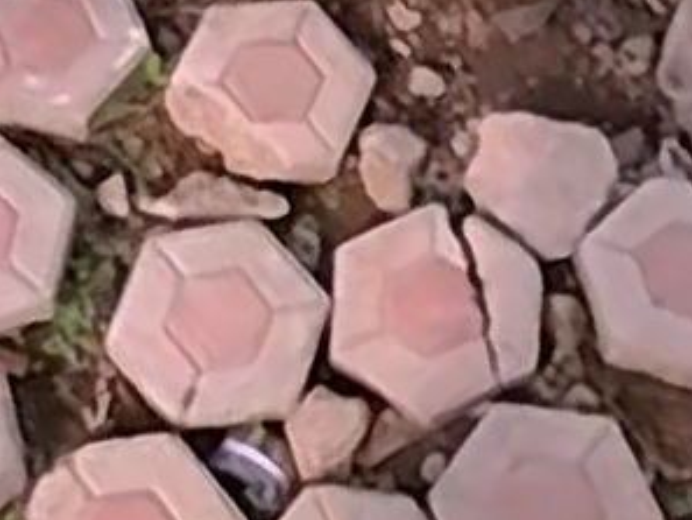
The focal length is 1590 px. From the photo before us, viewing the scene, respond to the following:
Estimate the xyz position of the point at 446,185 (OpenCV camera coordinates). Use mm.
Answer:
(107, -80, 1708)

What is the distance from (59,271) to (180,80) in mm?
244

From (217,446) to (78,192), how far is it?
1.030ft

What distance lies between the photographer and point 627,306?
1.673m

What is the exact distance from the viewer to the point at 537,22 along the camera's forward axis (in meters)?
1.805

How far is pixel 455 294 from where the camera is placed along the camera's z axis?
164.3cm

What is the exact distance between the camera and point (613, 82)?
1.805m

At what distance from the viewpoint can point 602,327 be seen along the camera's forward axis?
1672mm

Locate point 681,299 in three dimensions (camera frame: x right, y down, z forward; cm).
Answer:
(34.7, 4.0, 167.4)

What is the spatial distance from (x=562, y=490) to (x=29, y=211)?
60.4cm

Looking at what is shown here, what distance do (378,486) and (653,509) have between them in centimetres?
26.7

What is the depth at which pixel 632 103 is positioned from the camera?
180.3 centimetres

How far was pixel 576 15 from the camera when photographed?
71.44 inches

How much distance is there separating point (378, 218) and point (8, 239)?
38.8 centimetres

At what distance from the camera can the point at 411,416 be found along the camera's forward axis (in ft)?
5.302

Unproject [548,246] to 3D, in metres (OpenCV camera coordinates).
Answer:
(0.212, -0.015, 1.688)

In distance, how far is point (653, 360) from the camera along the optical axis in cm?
166.9

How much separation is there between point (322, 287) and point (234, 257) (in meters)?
0.099
